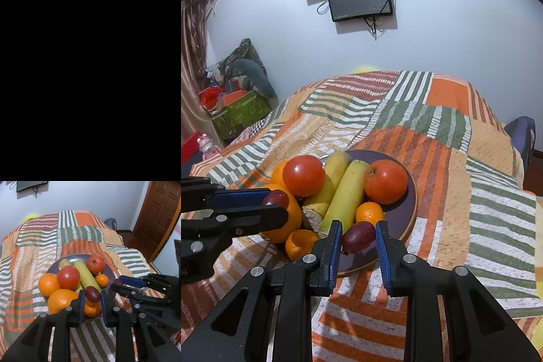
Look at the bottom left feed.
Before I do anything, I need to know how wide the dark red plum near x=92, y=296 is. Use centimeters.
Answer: 1.9
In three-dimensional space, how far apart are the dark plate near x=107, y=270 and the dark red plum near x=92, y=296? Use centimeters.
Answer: 13.8
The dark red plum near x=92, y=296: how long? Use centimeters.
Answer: 2.7
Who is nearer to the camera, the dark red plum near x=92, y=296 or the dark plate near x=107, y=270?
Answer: dark red plum
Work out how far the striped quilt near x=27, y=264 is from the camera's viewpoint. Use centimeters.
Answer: 22.4
